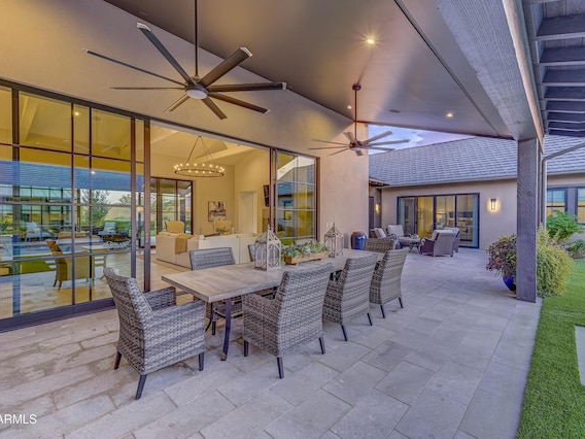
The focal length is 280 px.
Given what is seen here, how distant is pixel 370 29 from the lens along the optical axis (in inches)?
150

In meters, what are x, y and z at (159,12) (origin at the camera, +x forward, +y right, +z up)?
(3.94, -1.85, 2.87)

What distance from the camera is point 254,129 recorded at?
5776 millimetres

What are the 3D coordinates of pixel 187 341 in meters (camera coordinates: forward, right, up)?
(2.40, -0.88, -1.03)

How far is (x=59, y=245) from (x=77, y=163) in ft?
3.67

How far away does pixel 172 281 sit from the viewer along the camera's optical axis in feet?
9.01

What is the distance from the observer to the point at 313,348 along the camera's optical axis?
9.62 feet

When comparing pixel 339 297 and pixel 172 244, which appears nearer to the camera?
pixel 339 297

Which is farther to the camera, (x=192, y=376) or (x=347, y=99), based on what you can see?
(x=347, y=99)

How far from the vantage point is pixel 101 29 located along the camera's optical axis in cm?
376

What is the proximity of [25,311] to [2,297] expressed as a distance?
0.95ft

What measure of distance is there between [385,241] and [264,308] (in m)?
3.09

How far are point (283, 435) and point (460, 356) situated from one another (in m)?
2.02

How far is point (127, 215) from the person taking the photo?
4244 millimetres

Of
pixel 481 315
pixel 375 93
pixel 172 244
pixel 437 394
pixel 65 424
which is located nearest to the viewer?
pixel 65 424

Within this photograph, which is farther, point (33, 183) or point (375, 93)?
point (375, 93)

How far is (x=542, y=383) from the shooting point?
232 centimetres

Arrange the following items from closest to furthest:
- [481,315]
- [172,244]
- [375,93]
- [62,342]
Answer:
[62,342], [481,315], [375,93], [172,244]

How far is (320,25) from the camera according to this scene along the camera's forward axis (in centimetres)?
386

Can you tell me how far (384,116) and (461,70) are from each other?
3723 millimetres

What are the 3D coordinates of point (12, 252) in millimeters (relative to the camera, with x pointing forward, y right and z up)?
(3378, -3319, -397)

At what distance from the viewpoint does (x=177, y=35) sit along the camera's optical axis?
4511mm

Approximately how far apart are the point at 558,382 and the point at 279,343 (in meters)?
2.33
